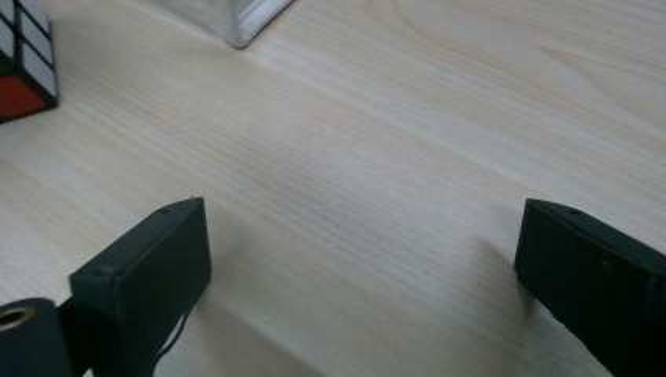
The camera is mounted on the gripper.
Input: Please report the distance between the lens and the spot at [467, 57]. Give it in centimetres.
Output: 14.1 centimeters
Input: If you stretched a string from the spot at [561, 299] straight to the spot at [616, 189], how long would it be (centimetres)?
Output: 6.5 centimeters
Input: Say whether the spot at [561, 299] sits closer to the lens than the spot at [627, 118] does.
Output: yes
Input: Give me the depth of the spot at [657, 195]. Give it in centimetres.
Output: 11.2 centimeters
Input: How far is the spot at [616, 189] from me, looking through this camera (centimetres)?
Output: 11.3 centimeters
